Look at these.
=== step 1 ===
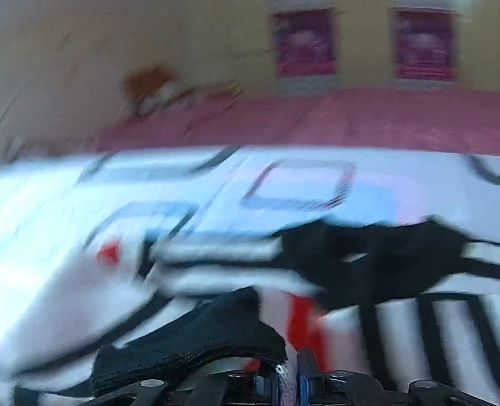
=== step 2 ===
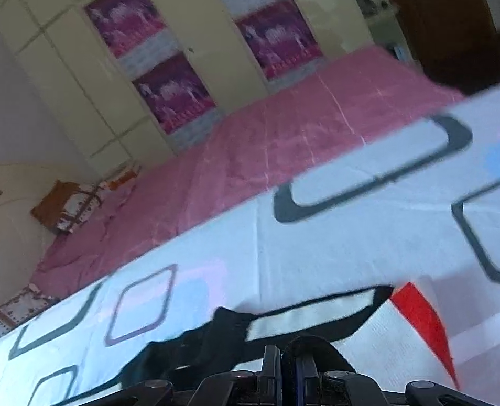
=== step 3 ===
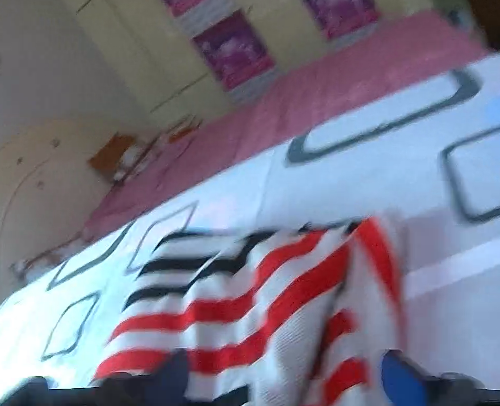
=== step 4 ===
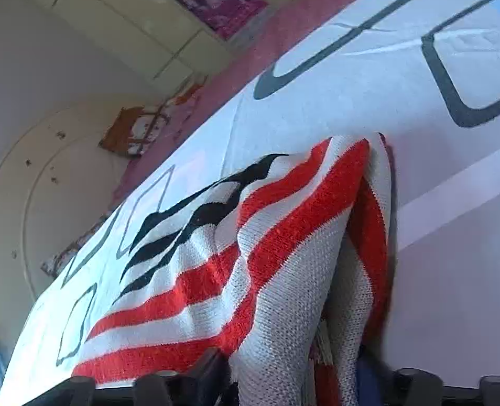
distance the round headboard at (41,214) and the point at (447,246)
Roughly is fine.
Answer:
Around 1.8 m.
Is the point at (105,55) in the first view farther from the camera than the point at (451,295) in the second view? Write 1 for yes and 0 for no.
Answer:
1
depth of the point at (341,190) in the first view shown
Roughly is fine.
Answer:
Around 0.4 m.
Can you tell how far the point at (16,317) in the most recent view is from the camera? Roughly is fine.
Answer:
Around 1.3 m.
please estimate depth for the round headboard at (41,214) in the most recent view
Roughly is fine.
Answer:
Around 1.6 m.
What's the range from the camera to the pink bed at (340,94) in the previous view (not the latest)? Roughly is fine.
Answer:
Around 1.3 m.
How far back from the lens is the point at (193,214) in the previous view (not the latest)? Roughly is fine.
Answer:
Around 0.5 m.
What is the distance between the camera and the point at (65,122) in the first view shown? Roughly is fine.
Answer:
Around 1.5 m.
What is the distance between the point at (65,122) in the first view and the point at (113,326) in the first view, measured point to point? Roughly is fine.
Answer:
Around 1.5 m.
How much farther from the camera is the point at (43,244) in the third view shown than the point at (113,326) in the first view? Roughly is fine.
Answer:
1.3 m.
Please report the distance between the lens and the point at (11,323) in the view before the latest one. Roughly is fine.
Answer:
Around 0.7 m.
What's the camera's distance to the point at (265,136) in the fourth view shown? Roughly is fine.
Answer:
Around 0.3 m.
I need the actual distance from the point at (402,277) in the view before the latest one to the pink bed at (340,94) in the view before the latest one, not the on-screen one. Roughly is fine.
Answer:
Around 1.1 m.
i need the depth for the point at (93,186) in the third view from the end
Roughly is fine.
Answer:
Around 2.1 m.
